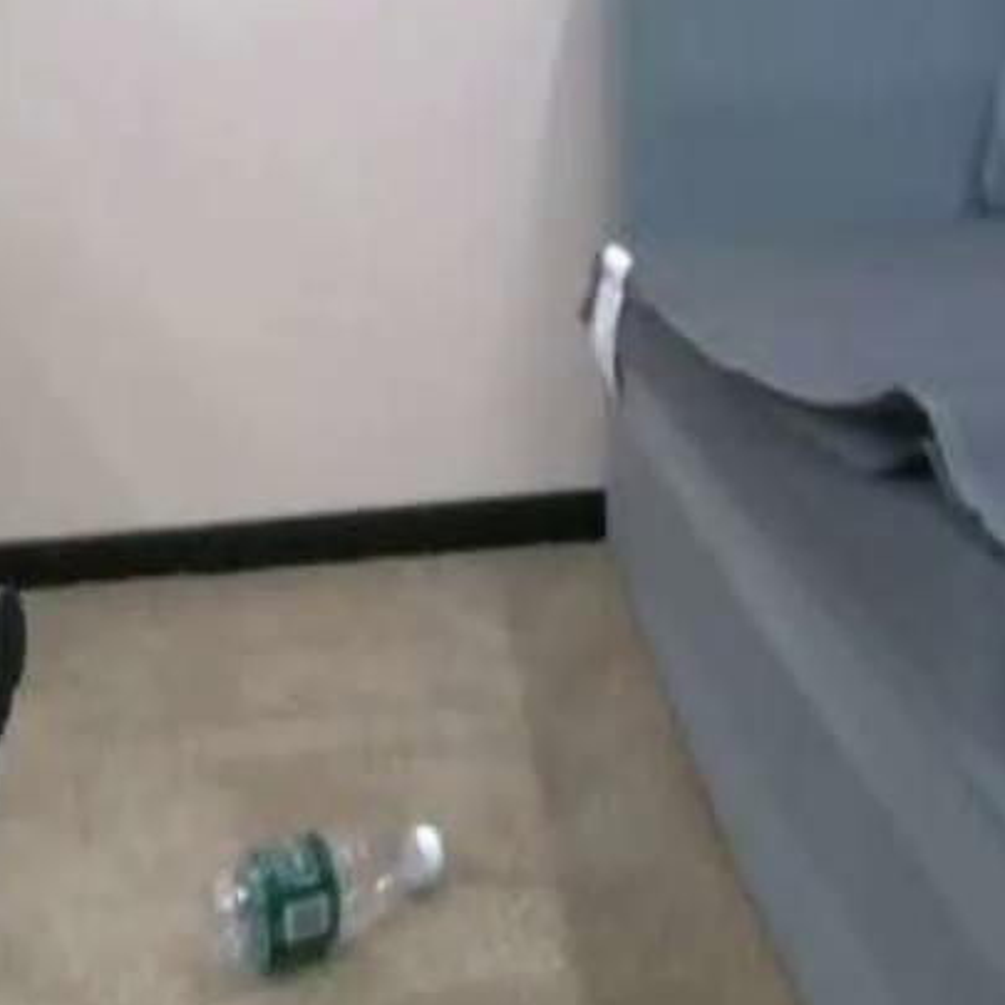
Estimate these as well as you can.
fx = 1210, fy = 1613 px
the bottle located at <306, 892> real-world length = 7 inches.
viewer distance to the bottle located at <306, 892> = 33 inches.
